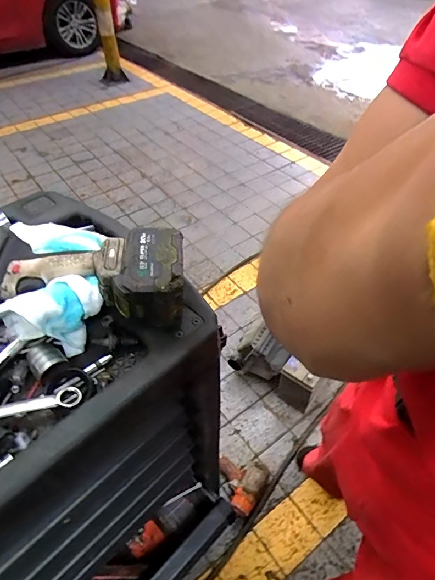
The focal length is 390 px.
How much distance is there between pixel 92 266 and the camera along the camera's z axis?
511 millimetres

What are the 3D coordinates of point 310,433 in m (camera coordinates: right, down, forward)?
(0.336, 0.517, 1.409)

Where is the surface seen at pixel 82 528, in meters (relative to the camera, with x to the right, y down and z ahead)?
(-0.193, 0.340, 0.557)

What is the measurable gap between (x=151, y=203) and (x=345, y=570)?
205.5cm

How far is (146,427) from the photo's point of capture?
52.6cm

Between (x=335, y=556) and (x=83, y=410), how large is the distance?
3.611 ft

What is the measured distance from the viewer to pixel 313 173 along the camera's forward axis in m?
2.75

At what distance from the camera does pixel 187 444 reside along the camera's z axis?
677 mm

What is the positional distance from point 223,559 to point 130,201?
6.484 feet

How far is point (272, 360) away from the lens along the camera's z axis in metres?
1.45

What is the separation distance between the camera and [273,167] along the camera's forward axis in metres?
2.76

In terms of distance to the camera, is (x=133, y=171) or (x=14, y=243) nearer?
(x=14, y=243)

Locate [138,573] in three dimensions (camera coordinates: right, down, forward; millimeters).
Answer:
(-154, 550, 758)

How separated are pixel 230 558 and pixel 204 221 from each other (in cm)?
169.4

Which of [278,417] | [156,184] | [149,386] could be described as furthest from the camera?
[156,184]

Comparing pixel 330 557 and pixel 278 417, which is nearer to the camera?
pixel 330 557

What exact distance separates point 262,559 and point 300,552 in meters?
0.12

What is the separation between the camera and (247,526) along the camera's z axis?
3.975 ft

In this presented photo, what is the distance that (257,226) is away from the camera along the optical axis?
2285mm

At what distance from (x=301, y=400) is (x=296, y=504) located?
0.35 m

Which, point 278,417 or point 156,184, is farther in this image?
point 156,184

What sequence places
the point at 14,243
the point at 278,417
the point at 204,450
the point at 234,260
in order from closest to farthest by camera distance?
the point at 14,243 → the point at 204,450 → the point at 278,417 → the point at 234,260

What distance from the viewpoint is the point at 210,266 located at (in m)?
2.05
